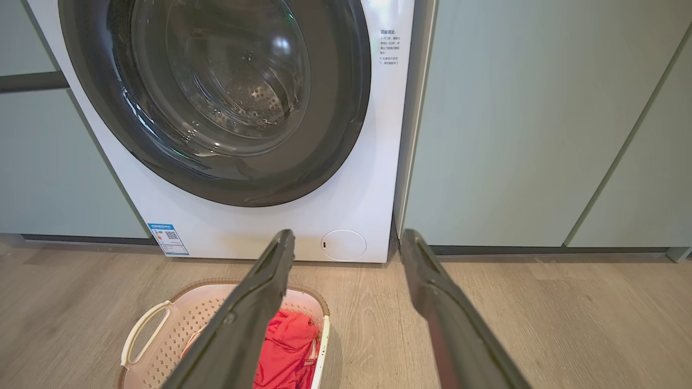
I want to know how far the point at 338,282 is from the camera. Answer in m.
Approx. 0.682m

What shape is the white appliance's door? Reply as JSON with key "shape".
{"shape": "round"}

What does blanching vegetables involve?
brief boiling, then cooling in ice water

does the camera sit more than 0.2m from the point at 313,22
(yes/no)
Yes

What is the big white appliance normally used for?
washing clothes

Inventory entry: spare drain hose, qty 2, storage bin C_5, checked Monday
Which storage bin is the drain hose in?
C_5

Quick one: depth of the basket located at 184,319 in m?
Approx. 0.482m

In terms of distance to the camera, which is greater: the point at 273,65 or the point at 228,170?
The point at 228,170

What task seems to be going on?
doing laundry

